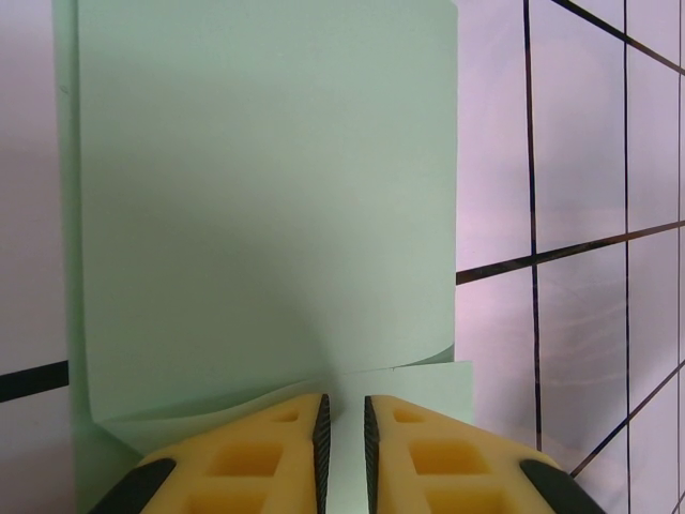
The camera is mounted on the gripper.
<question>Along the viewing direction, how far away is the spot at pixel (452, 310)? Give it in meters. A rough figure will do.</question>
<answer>Approximately 0.13 meters</answer>
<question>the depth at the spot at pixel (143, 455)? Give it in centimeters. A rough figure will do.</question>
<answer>Approximately 8 centimeters</answer>
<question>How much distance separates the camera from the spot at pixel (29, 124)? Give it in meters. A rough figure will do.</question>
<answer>Approximately 0.06 meters</answer>
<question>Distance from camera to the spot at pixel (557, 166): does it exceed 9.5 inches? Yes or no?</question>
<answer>No</answer>
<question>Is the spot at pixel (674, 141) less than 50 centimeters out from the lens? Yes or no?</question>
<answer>Yes</answer>
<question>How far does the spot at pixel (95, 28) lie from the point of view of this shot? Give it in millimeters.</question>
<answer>Approximately 67 millimeters</answer>
